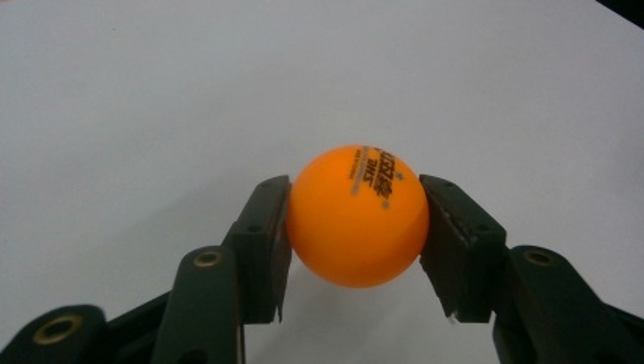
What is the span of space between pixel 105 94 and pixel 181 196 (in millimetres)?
75

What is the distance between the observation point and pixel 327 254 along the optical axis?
7.5cm

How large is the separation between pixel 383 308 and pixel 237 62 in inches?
6.37

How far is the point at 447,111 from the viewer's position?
215mm

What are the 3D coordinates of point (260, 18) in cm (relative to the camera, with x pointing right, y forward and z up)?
(-4.3, 22.7, 11.3)

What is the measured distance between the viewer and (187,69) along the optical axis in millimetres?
192

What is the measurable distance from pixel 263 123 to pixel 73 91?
9.9 centimetres

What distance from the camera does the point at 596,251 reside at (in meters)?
0.180

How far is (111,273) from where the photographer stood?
0.132 m

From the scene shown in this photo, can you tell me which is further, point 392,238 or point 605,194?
point 605,194

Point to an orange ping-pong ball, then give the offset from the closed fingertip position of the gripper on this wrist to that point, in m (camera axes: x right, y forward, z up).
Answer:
(357, 214), offset (-0.002, -0.043, 0.001)

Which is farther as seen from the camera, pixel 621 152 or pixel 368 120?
pixel 621 152

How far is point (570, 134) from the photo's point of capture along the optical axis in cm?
22.5

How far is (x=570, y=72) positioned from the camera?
0.263 meters

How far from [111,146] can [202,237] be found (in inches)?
2.62

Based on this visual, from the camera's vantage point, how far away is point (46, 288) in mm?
126

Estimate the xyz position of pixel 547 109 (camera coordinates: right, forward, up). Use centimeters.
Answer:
(16.1, 23.4, 5.2)

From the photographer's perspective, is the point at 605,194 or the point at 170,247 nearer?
the point at 170,247
